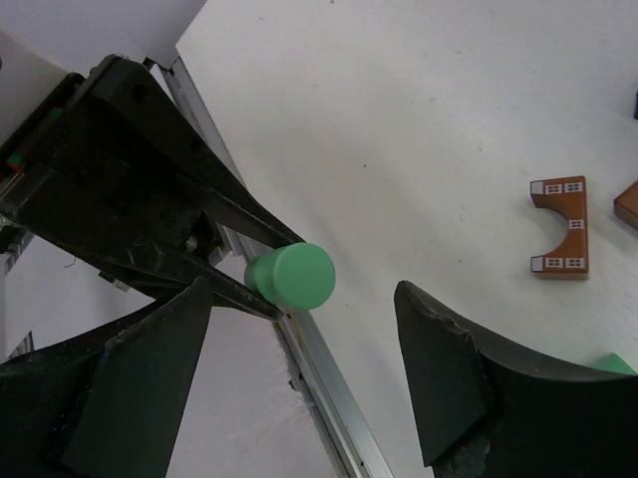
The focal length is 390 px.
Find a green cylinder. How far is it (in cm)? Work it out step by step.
Location: (293, 276)
Opposite edges: (290, 246), (290, 306)
Size in the image = 306 - 246 = 60 px
Actual size ~ 2.6 cm
Distance from the camera = focal length * actual size / size in the image = 390 * 2.6 / 60 = 16.9 cm
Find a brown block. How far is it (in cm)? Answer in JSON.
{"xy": [561, 194], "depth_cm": 23.5}
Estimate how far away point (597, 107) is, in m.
0.261
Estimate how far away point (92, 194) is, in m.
0.170
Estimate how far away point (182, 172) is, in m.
0.181
